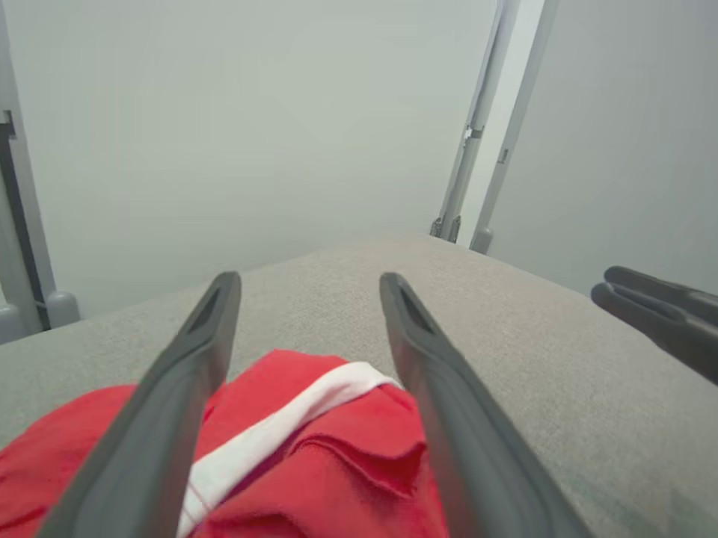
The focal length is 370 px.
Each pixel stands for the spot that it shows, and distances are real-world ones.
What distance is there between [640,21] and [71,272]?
1150 millimetres

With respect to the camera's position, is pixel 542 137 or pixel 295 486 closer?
pixel 295 486

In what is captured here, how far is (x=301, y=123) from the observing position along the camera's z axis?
67.2 centimetres

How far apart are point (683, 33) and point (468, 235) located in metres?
0.65

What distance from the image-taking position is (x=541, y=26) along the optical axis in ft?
2.87

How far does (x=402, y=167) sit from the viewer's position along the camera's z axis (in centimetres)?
94.9

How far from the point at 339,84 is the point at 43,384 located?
0.67 meters

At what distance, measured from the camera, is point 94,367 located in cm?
24.3

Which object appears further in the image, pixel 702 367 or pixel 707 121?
pixel 707 121

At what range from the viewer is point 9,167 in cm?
39.7

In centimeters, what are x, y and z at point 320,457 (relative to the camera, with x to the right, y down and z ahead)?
(-1.3, 6.4, 12.4)

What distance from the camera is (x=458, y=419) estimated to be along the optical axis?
68 millimetres

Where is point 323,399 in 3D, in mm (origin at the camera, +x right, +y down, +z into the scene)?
(-16, 56, 158)

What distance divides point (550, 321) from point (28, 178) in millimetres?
656

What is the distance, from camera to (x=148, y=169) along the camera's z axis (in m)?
0.51

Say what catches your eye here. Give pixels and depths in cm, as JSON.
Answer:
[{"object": "garment", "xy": [322, 477], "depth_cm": 11.8}]

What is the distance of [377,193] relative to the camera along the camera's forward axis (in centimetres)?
92.4

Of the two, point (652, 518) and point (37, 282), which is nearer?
point (652, 518)
